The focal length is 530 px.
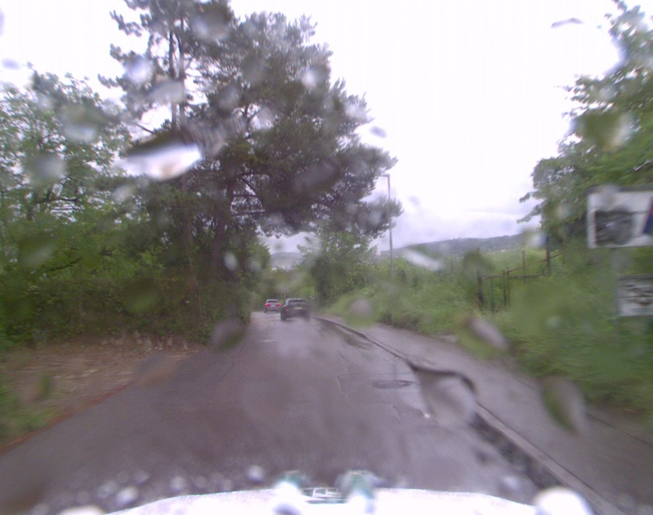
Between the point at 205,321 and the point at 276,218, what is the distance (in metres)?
3.90

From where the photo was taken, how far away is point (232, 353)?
46.2 ft

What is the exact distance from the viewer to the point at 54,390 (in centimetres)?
865

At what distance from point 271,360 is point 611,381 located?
299 inches

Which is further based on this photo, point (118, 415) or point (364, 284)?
point (364, 284)

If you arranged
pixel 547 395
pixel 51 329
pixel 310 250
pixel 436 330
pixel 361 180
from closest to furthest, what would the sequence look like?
1. pixel 547 395
2. pixel 51 329
3. pixel 436 330
4. pixel 361 180
5. pixel 310 250

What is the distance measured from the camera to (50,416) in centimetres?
630

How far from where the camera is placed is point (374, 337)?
17678 millimetres

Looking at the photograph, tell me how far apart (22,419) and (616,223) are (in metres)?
7.09

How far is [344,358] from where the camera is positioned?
483 inches

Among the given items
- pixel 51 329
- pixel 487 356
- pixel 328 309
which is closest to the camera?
pixel 487 356

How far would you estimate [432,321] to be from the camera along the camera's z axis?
17.2 metres

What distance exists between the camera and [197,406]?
6.95m

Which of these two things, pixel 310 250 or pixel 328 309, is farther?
pixel 310 250

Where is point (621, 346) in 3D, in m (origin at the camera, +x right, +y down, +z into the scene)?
(3.55, 1.07, 6.42)

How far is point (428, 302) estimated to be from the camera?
2049 centimetres

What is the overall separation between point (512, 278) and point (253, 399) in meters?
13.7

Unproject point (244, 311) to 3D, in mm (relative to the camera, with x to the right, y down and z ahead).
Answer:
(-3789, 2427, 24119)

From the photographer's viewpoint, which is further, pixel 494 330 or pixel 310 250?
pixel 310 250

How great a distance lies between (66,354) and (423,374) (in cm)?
950

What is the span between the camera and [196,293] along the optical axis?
1548 centimetres

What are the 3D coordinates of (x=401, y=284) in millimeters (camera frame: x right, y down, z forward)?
(4191, 1568, 30081)

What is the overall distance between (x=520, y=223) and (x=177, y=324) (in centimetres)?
1097
